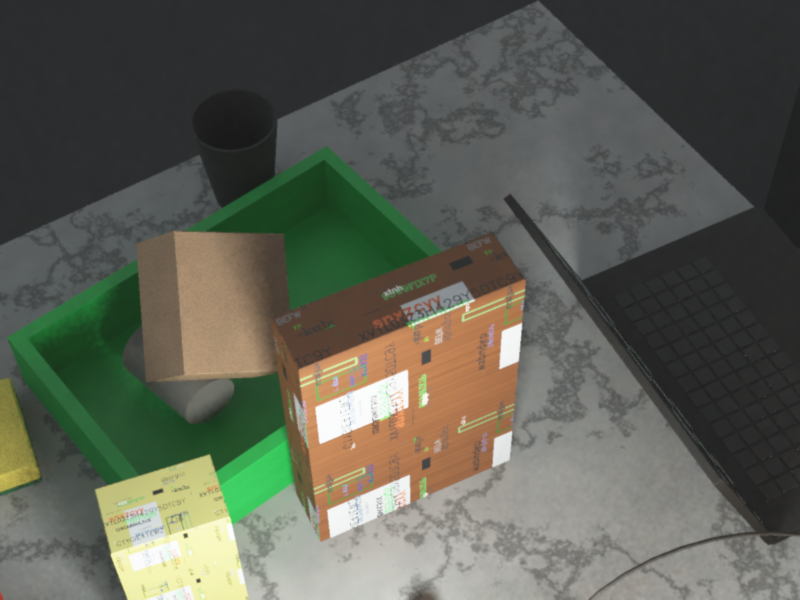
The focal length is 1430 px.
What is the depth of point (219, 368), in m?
1.246
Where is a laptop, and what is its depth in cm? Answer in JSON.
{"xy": [713, 351], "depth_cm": 139.4}
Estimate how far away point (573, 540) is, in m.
1.287
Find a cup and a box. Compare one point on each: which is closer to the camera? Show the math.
Cup: pixel (235, 130), depth ≈ 151.9 cm
Box: pixel (172, 535), depth ≈ 111.2 cm
Depths: 111.2 < 151.9
Closer to the camera: box
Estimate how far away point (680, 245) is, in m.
1.476
